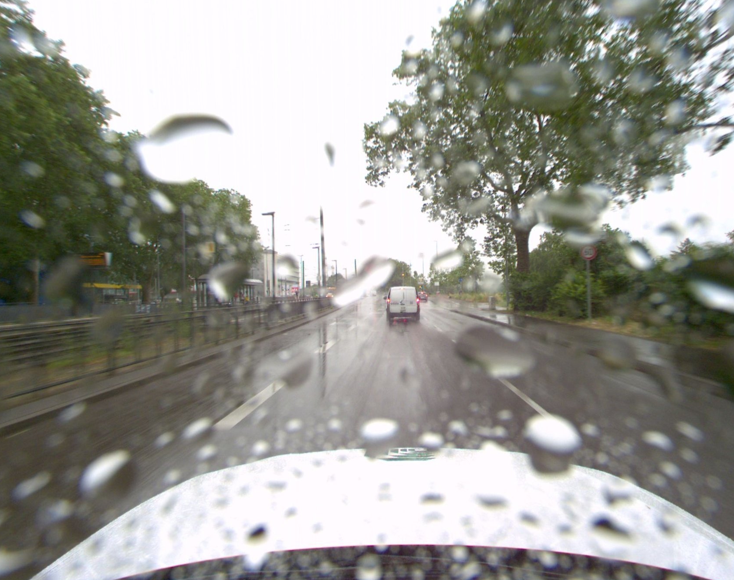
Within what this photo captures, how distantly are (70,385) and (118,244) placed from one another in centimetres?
4321

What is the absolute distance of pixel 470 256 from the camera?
5666 centimetres

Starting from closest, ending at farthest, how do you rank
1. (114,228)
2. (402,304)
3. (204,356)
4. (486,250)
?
(204,356) < (402,304) < (486,250) < (114,228)

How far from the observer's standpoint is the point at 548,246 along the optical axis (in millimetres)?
15884

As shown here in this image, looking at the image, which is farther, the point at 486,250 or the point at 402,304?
the point at 486,250

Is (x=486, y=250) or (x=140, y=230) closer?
(x=486, y=250)

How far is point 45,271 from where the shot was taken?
193 ft

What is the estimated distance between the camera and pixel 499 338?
1331cm

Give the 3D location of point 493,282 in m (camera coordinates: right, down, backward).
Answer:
(15.82, -0.95, -51.42)

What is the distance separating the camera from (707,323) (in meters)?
9.97

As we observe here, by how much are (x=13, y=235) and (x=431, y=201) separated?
3220cm

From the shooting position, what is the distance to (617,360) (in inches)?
348

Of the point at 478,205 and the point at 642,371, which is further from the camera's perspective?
the point at 478,205

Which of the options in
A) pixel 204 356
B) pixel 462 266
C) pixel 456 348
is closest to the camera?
pixel 204 356

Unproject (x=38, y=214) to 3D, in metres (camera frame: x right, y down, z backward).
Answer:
(-27.54, -6.30, -37.52)

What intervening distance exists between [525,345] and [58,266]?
63951 mm

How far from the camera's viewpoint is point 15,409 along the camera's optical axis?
17.8 feet

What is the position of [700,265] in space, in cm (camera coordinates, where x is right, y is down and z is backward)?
(854, -63, -1025)

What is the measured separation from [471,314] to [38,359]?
2205 centimetres

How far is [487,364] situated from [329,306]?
2692cm

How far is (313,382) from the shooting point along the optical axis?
7153 mm

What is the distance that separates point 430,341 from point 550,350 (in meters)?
3.54

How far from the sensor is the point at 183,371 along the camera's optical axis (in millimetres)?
8448
